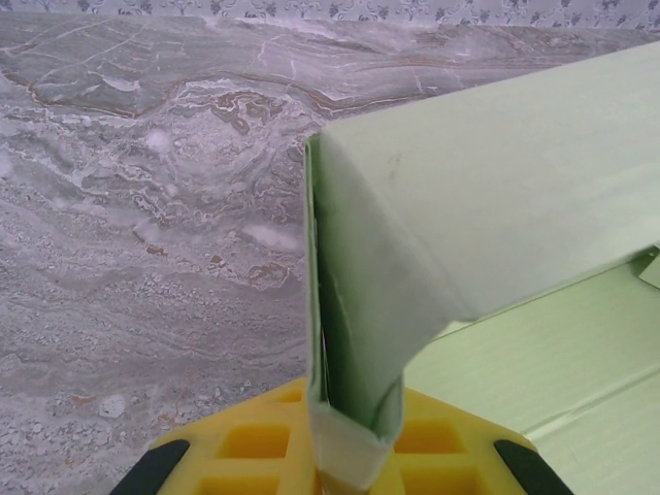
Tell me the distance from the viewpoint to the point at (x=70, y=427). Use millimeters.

171 millimeters

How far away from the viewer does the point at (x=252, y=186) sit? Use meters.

0.258 meters

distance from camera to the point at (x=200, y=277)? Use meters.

0.217 meters

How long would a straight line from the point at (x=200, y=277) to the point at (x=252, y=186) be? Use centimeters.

7.2 centimeters

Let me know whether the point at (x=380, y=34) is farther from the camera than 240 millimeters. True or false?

true

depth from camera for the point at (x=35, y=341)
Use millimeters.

189 millimeters

